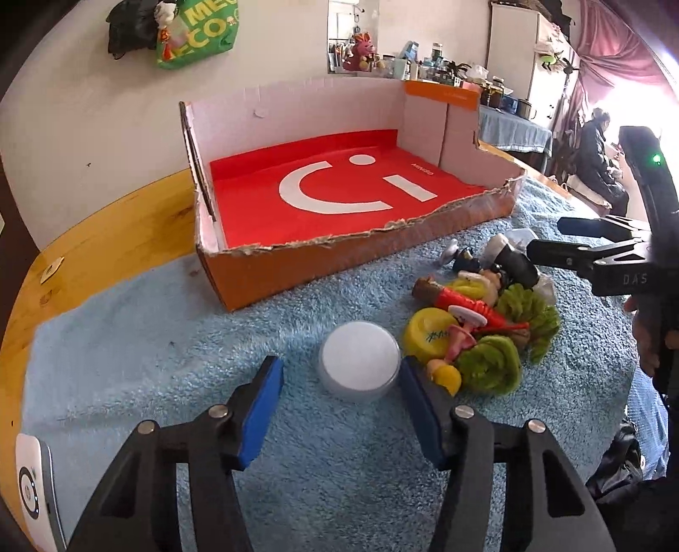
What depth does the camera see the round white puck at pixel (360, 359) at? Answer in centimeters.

11.5cm

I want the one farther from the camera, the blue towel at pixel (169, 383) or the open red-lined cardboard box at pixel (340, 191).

the open red-lined cardboard box

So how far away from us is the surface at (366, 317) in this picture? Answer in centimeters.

14.2cm

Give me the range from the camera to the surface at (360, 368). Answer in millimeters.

112mm

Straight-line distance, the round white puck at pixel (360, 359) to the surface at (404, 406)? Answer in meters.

0.031m

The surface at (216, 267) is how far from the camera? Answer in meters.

0.117m

